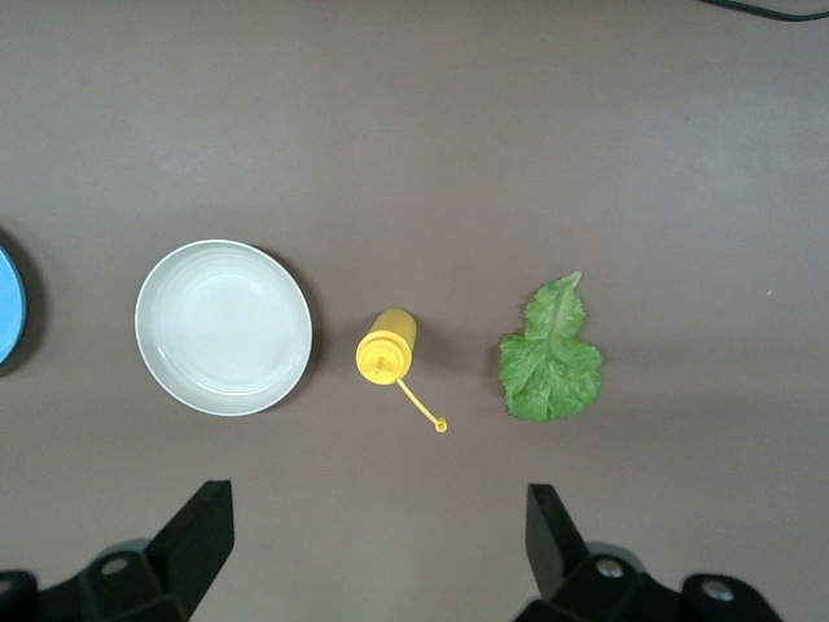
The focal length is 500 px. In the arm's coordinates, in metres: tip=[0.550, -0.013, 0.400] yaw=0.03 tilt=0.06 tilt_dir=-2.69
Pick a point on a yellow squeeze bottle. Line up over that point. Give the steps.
Yellow squeeze bottle: at (386, 349)
Spot straight below the gripper: (423, 316)
Offset right in the picture ~ -0.026 m
Offset up in the picture ~ -0.005 m
Picture right, in the arm's axes = (cos(yaw), sin(yaw)) = (cos(0.03), sin(0.03)) = (1.000, 0.030)
Picture up, in the arm's axes = (-sin(yaw), cos(yaw)) = (-0.030, 1.000)
Move = offset right * picture right + offset up * picture up = -0.026 * (1.000, 0.030) + (-0.005) * (-0.030, 1.000) = (-0.026, -0.006) m
Goal = tip + move = (0.550, -0.013) + (-0.026, -0.006) = (0.524, -0.019) m
Distance to move = sqrt((-0.026)**2 + (-0.006)**2) = 0.027 m
Lined up before moving (within 0.02 m)? 0.027 >= 0.02, so no
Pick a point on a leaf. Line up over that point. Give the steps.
Leaf: at (551, 376)
Spot straight below the gripper: (423, 316)
Offset right in the picture ~ 0.139 m
Offset up in the picture ~ -0.065 m
Picture right, in the arm's axes = (cos(yaw), sin(yaw)) = (cos(0.03), sin(0.03)) = (1.000, 0.030)
Picture up, in the arm's axes = (-sin(yaw), cos(yaw)) = (-0.030, 1.000)
Move = offset right * picture right + offset up * picture up = 0.139 * (1.000, 0.030) + (-0.065) * (-0.030, 1.000) = (0.141, -0.061) m
Goal = tip + move = (0.550, -0.013) + (0.141, -0.061) = (0.691, -0.074) m
Distance to move = sqrt(0.141**2 + (-0.061)**2) = 0.154 m
Lined up before moving (within 0.02 m)? 0.154 >= 0.02, so no
